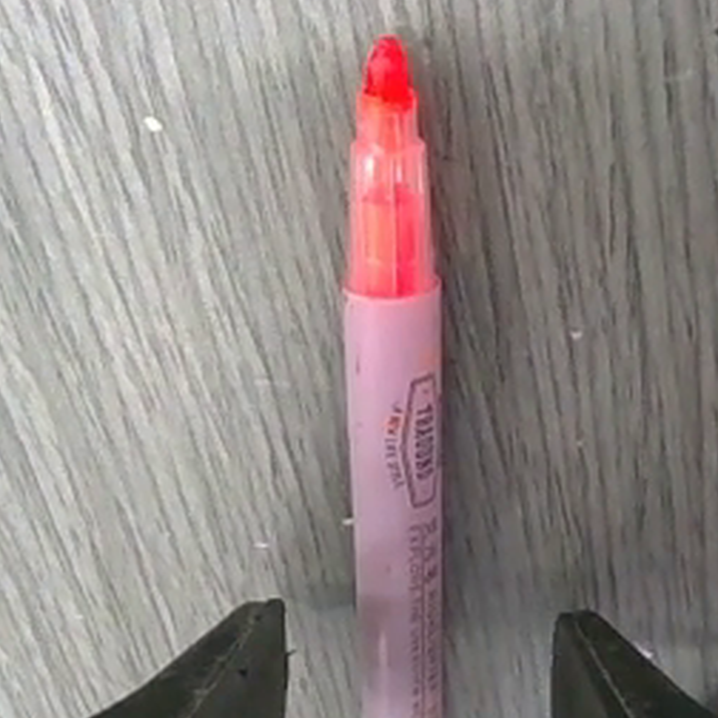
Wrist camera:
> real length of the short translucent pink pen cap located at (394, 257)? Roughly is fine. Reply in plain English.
0.03 m end to end.
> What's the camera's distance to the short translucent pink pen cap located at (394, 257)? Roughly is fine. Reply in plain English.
The short translucent pink pen cap located at (394, 257) sits about 0.12 m away.
